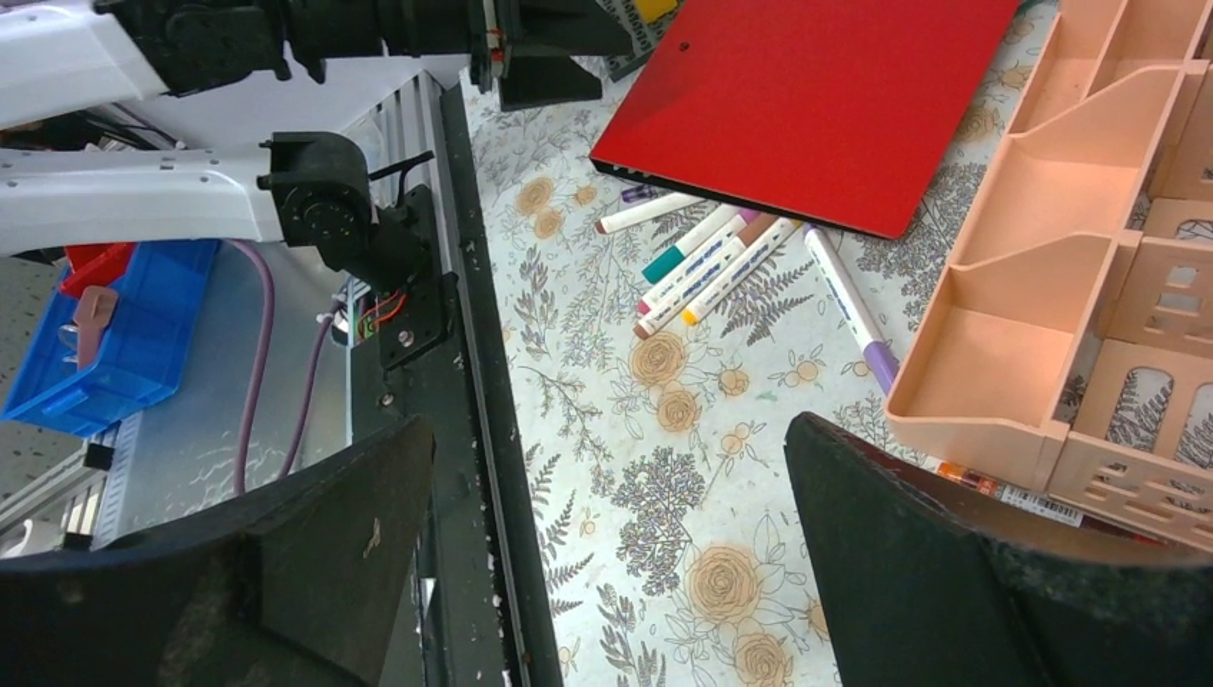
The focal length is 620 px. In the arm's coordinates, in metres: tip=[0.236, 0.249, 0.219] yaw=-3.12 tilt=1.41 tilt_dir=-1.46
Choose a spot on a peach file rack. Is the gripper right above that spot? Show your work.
Peach file rack: pixel (1063, 282)
Spot straight below the gripper: (810, 566)
Error right in the image ≈ 0.135 m
Error up in the image ≈ 0.098 m
Image right, in the arm's axes = (cos(yaw), sin(yaw)) = (cos(-3.12), sin(-3.12)) = (-1.000, -0.022)
Image up, in the arm's axes = (-sin(yaw), cos(yaw)) = (0.022, -1.000)
Move = error right × image right + error up × image up = 0.135 × (-1.000, -0.022) + 0.098 × (0.022, -1.000) = (-0.133, -0.101) m
Target = tip + move = (0.236, 0.249) + (-0.133, -0.101) = (0.103, 0.148) m
Distance to move = √((-0.133)² + (-0.101)²) = 0.167 m
Lined up (within 0.02 m)? 0.167 ≥ 0.02, so no
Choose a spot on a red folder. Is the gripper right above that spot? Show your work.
Red folder: pixel (790, 115)
Spot straight below the gripper: (810, 566)
Error right in the image ≈ 0.037 m (measured parallel to the ground, though from here the point appears left of the landing spot)
Error up in the image ≈ 0.279 m
Image right, in the arm's axes = (cos(yaw), sin(yaw)) = (cos(-3.12), sin(-3.12)) = (-1.000, -0.022)
Image up, in the arm's axes = (-sin(yaw), cos(yaw)) = (0.022, -1.000)
Move = error right × image right + error up × image up = 0.037 × (-1.000, -0.022) + 0.279 × (0.022, -1.000) = (-0.031, -0.280) m
Target = tip + move = (0.236, 0.249) + (-0.031, -0.280) = (0.205, -0.031) m
Distance to move = √((-0.031)² + (-0.280)²) = 0.282 m
Lined up (within 0.02 m)? 0.282 ≥ 0.02, so no
